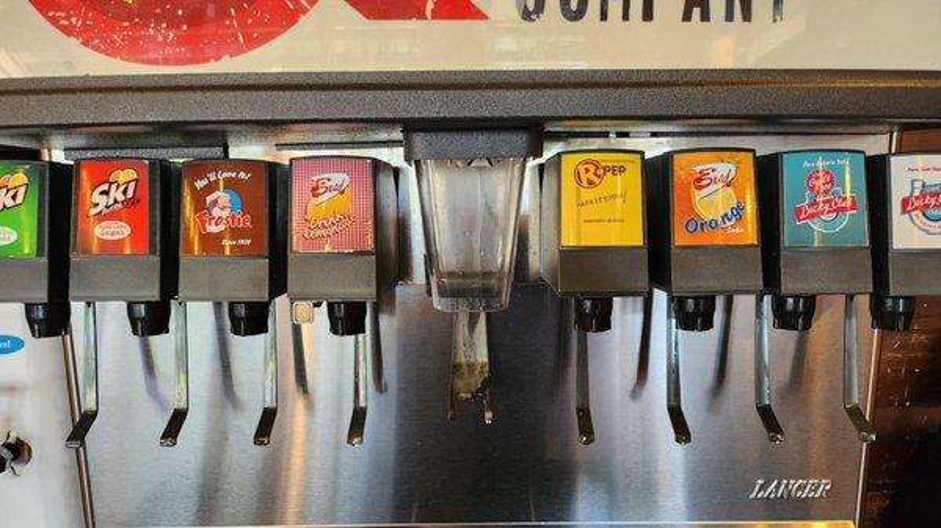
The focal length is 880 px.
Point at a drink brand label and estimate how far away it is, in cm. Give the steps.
Pixel: (601, 199)
Opposite edges: (601, 152), (601, 245)
Size in the image = 245 − 152 = 93 px
Actual size ≈ 6.7 cm
Distance = focal length × actual size / size in the image = 880 × 6.7 / 93 = 63.4 cm
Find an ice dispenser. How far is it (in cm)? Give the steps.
Pixel: (471, 234)
Opposite edges: (471, 130), (486, 422)
Size in the image = √((486 − 471)² + (422 − 130)²) = 292 px
Actual size ≈ 23.0 cm
Distance = focal length × actual size / size in the image = 880 × 23.0 / 292 = 69.3 cm
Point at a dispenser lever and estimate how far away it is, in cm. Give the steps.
Pixel: (675, 379)
Opposite edges: (670, 298), (679, 442)
Size in the image = √((679 − 670)² + (442 − 298)²) = 144 px
Actual size ≈ 12.1 cm
Distance = focal length × actual size / size in the image = 880 × 12.1 / 144 = 73.9 cm
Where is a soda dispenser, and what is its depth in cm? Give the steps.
Pixel: (593, 245)
Opposite edges: (584, 442), (596, 151)
Size in the image = √((596 − 584)² + (442 − 151)²) = 291 px
Actual size ≈ 21.1 cm
Distance = focal length × actual size / size in the image = 880 × 21.1 / 291 = 63.8 cm
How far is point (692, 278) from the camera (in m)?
0.640
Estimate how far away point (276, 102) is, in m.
0.617
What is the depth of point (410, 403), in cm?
83.0
